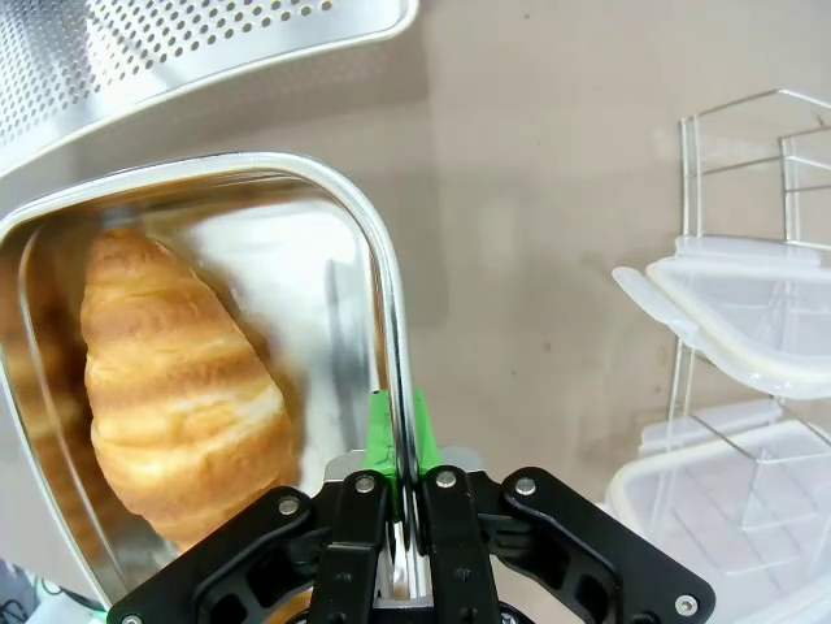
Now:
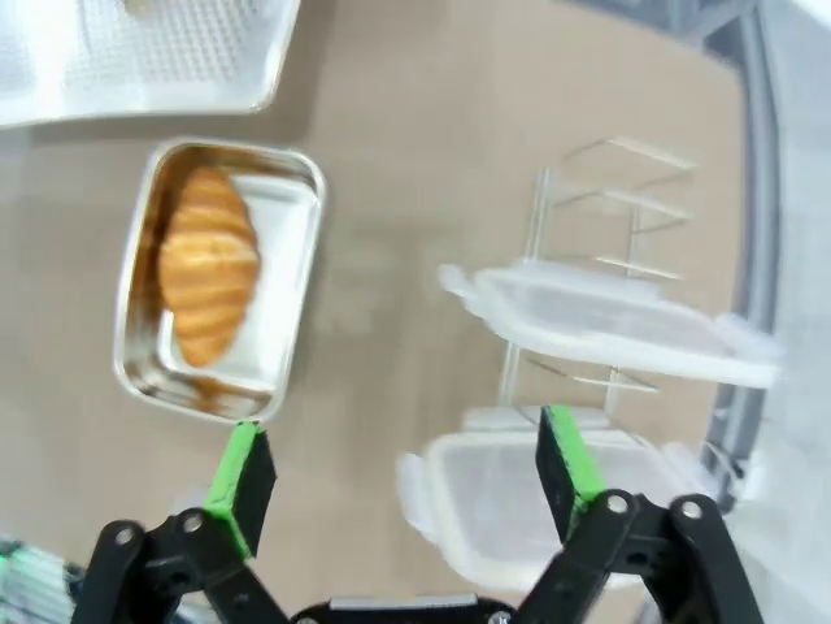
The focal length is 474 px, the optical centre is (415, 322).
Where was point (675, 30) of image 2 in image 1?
out of view
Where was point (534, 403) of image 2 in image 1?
[706, 405]
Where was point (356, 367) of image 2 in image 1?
[506, 396]
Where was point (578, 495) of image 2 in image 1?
on the gripper
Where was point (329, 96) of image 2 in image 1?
[416, 69]
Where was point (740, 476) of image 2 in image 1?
out of view
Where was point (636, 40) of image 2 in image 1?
out of view
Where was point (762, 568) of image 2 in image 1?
out of view
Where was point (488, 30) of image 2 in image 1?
out of view
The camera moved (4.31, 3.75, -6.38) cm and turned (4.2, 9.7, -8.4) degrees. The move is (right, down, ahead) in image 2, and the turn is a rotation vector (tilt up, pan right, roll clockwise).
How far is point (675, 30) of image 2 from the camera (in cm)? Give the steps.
In image 1: out of view, so can't triangulate
Depth by eye: about 113.8 cm
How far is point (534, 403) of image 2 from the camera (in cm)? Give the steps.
In image 1: (706, 405)
Lens distortion: too large to triangulate
Depth by eye: about 36.2 cm
